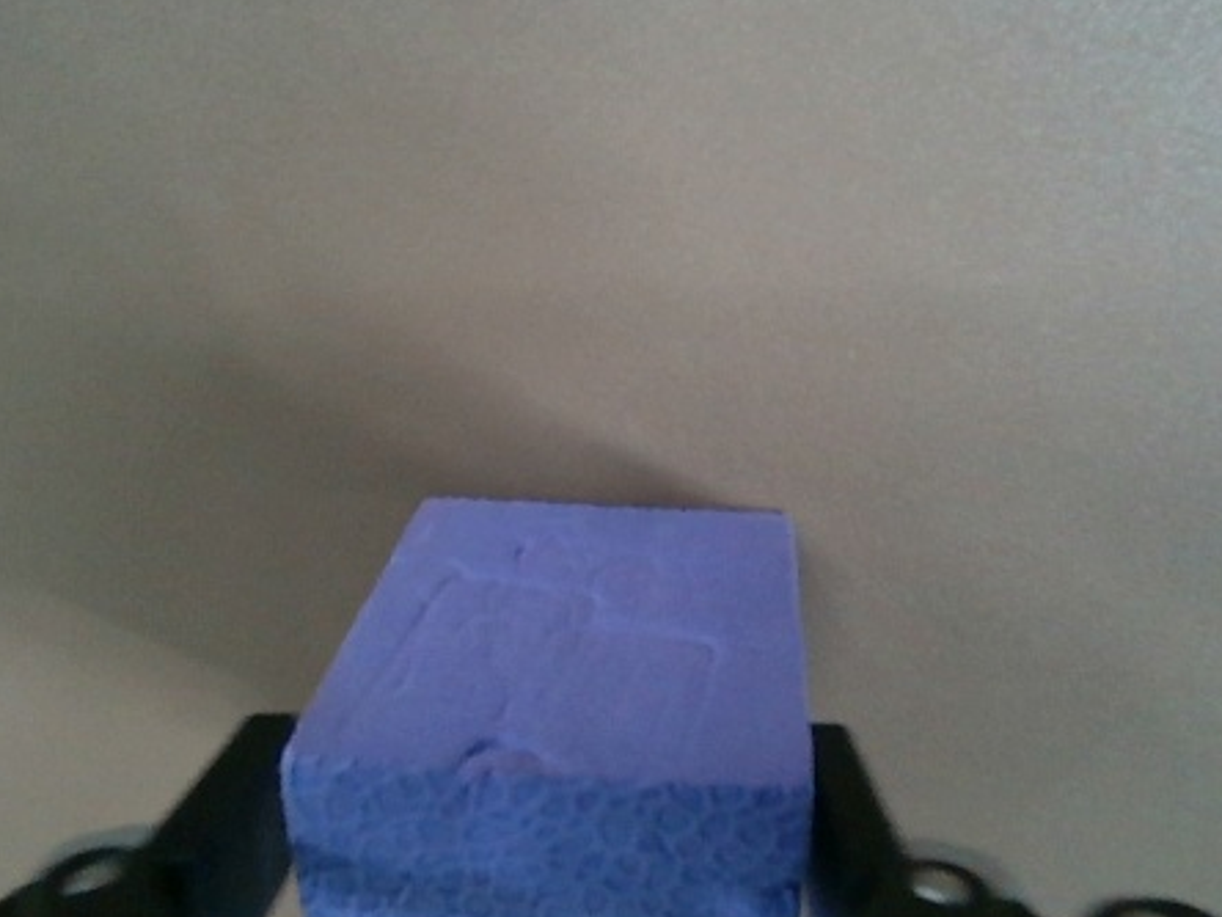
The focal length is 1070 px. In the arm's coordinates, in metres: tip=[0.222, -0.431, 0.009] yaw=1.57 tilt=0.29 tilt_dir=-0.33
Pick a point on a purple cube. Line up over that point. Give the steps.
Purple cube: at (565, 780)
Going straight down, the gripper lands at: (564, 717)
Gap right in the picture: about 0.010 m
Gap up in the picture: about 0.038 m (as if seen from straight overhead; perspective puts the point's pixel below the landing spot)
Picture right, in the arm's axes = (cos(yaw), sin(yaw)) = (cos(1.57), sin(1.57)) = (0.001, 1.000)
Picture up, in the arm's axes = (-sin(yaw), cos(yaw)) = (-1.000, 0.001)
Move = gap right * picture right + gap up * picture up = 0.010 * (0.001, 1.000) + 0.038 * (-1.000, 0.001) = (-0.038, 0.010) m
Goal = tip + move = (0.222, -0.431) + (-0.038, 0.010) = (0.184, -0.421) m
Distance to move = sqrt((-0.038)^2 + 0.010^2) = 0.039 m
Already lined up (within 0.02 m)? 0.039 >= 0.02, so no
